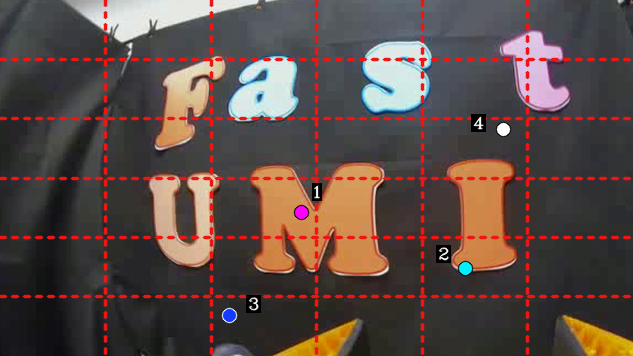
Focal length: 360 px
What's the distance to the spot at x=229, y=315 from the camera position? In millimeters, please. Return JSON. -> {"estimate_mm": 958}
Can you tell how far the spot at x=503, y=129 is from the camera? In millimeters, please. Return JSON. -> {"estimate_mm": 793}
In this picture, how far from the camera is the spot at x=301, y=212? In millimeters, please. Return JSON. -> {"estimate_mm": 920}
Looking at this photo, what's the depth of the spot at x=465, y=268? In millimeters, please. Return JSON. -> {"estimate_mm": 763}
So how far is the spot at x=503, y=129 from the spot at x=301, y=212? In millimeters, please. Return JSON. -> {"estimate_mm": 565}
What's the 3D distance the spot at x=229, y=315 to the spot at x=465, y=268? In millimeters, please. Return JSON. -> {"estimate_mm": 674}
